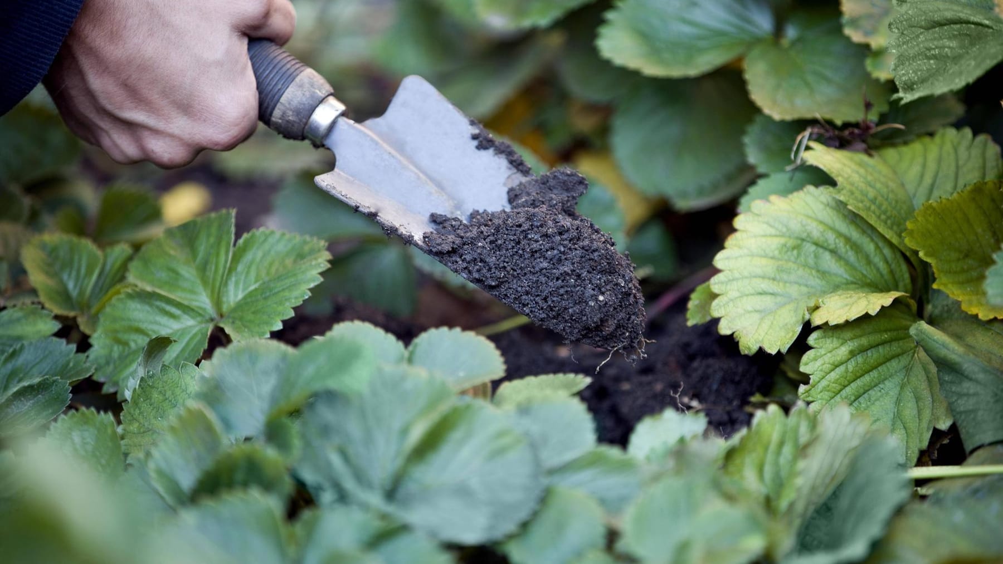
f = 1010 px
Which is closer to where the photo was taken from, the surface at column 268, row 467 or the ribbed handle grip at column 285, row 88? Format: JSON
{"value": "surface at column 268, row 467"}

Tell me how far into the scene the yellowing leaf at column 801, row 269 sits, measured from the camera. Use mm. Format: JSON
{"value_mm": 490}

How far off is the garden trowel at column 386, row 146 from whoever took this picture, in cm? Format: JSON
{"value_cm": 53.6}

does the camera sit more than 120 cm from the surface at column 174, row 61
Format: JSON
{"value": false}

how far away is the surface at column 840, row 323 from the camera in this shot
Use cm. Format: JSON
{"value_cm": 47.2}

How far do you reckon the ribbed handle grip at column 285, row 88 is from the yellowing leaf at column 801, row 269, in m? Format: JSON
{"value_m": 0.281}

